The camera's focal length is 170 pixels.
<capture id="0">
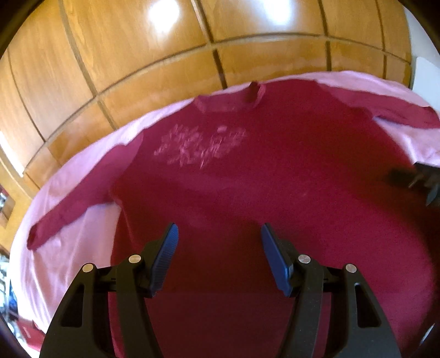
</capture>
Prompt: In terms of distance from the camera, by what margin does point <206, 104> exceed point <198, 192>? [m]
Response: 0.138

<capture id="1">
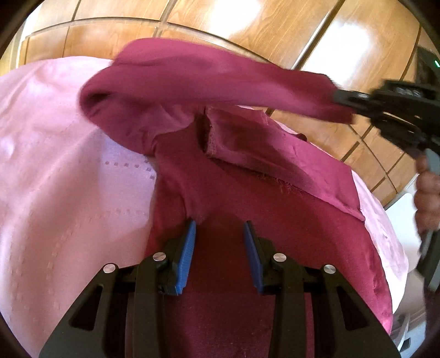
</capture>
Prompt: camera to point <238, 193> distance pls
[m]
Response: 0.155

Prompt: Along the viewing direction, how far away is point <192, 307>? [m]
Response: 0.085

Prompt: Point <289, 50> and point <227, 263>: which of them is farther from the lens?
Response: point <289, 50>

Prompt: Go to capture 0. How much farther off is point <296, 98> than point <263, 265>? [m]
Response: 0.146

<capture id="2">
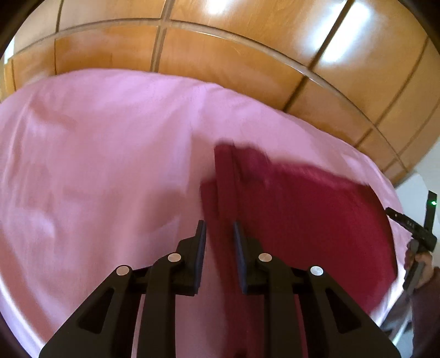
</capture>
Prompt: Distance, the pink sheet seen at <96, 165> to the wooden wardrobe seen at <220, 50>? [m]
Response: 0.378

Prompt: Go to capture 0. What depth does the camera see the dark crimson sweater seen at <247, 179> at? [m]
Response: 0.161

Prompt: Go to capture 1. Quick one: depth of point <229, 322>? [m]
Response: 0.083

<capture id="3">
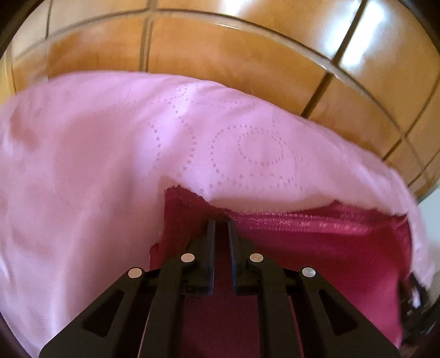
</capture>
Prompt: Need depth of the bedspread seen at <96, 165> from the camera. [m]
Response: 0.125

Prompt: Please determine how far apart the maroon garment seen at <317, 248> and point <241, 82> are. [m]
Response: 0.335

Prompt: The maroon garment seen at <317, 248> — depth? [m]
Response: 0.126

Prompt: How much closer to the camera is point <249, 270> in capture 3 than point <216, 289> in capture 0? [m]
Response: 0.026

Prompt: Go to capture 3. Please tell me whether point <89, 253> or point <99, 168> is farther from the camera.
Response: point <99, 168>

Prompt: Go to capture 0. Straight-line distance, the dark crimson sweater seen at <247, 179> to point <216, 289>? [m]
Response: 0.102

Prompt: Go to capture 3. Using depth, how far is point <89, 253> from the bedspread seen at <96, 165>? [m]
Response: 0.079

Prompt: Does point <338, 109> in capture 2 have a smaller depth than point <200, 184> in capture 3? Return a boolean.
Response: false

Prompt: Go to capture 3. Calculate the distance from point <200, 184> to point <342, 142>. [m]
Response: 0.326

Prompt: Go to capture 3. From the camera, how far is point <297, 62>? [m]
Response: 0.253

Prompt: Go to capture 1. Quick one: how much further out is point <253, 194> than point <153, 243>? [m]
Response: 0.068

